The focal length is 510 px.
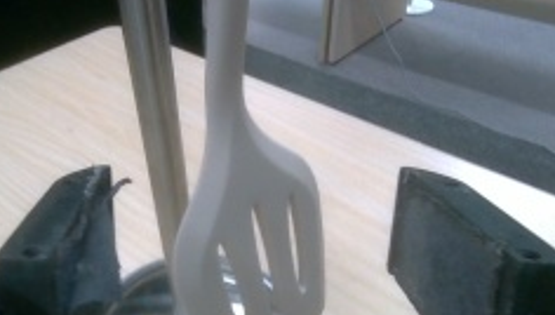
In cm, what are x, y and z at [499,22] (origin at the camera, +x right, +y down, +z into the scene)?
(94.6, -58.4, 236.7)

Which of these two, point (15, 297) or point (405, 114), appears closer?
point (15, 297)

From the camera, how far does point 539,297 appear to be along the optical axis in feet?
0.241

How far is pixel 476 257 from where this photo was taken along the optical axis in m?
0.080

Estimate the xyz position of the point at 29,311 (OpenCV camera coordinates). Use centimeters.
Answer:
(-3.4, 2.1, 6.5)

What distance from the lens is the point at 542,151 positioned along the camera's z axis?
1.660 meters

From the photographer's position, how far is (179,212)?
260 mm

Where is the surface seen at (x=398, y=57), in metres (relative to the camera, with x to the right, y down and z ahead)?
(0.465, -0.392, 2.097)

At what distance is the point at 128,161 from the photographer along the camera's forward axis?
18.96 inches

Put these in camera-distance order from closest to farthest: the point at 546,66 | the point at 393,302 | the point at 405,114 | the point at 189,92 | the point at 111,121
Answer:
the point at 393,302
the point at 111,121
the point at 189,92
the point at 405,114
the point at 546,66

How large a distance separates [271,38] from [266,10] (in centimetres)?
17.9

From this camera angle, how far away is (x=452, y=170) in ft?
1.608

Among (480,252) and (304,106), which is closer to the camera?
(480,252)

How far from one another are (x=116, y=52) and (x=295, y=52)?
1507 mm

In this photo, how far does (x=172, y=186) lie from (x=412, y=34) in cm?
217.1

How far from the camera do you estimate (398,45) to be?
2.173 m

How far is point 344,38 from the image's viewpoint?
2036mm

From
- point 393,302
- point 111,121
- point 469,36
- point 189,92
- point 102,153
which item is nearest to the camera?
point 393,302

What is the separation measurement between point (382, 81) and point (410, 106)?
17.9 centimetres

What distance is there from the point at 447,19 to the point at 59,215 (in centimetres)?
250.0

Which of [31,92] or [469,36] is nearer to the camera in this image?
[31,92]

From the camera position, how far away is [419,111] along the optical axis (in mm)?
1807
